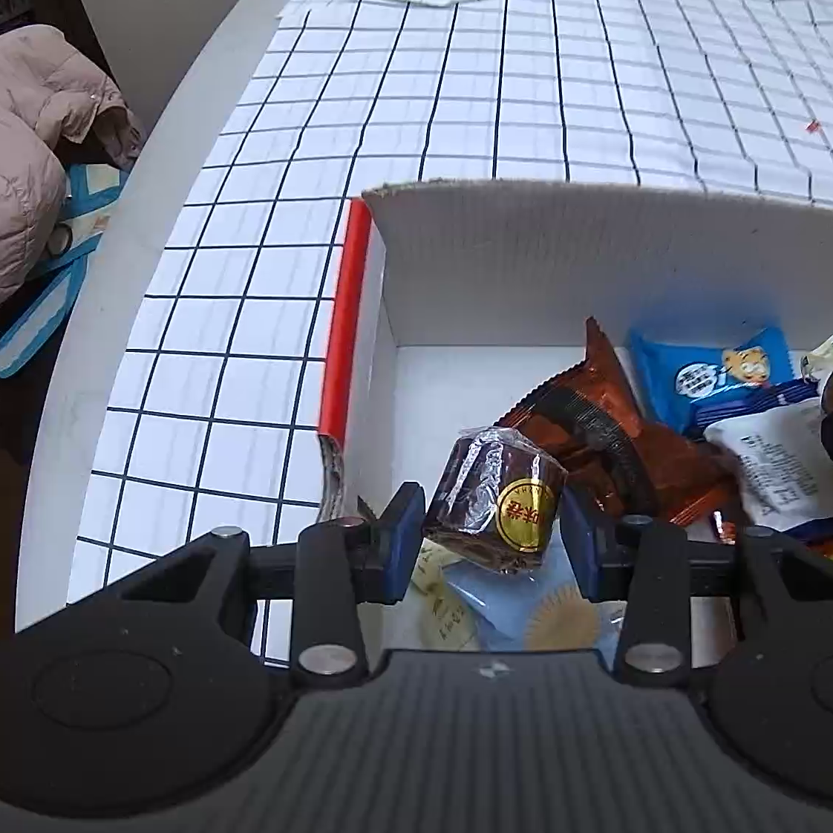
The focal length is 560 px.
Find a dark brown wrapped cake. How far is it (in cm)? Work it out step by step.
Pixel: (494, 500)
Opposite edges: (473, 562), (524, 438)
Span in the image = sqrt((524 - 473)**2 + (562 - 438)**2) = 134 px
True span ~ 3.7 cm
Depth = focal length * true span / span in the image = 560 * 3.7 / 134 = 15.5 cm
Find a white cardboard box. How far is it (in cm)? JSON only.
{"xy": [572, 240], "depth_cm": 21.7}
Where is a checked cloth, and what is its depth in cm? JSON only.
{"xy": [572, 91], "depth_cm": 39.3}
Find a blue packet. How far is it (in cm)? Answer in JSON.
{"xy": [713, 373], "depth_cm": 23.9}
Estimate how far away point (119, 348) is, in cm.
28.1
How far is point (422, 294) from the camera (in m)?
0.244
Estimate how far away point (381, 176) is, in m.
0.342
